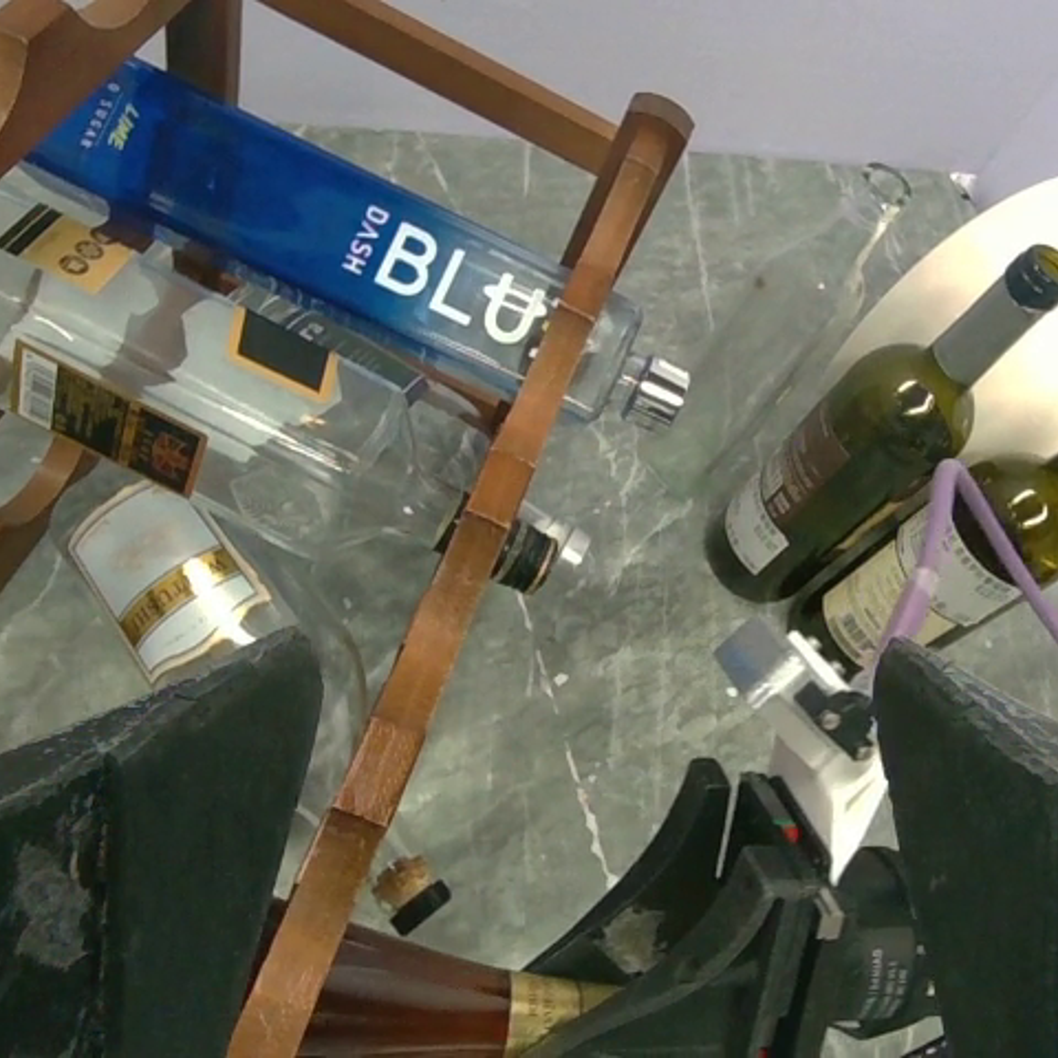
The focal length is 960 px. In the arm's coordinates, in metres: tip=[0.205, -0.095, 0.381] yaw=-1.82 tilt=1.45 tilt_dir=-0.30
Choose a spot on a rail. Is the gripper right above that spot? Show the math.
Rail: pixel (461, 574)
Where the gripper would land: (324, 954)
Error right in the picture ≈ 0.000 m
Error up in the picture ≈ 0.078 m
Picture right, in the arm's axes = (cos(yaw), sin(yaw)) = (cos(-1.82), sin(-1.82)) = (-0.247, -0.969)
Picture up, in the arm's axes = (-sin(yaw), cos(yaw)) = (0.969, -0.247)
Move = error right · picture right + error up · picture up = 0.000 · (-0.247, -0.969) + 0.078 · (0.969, -0.247) = (0.076, -0.019) m
Goal = tip + move = (0.205, -0.095) + (0.076, -0.019) = (0.281, -0.114) m
Length of the move = √(0.076² + (-0.019)²) = 0.078 m
Lined up (within 0.02 m)? 0.078 ≥ 0.02, so no
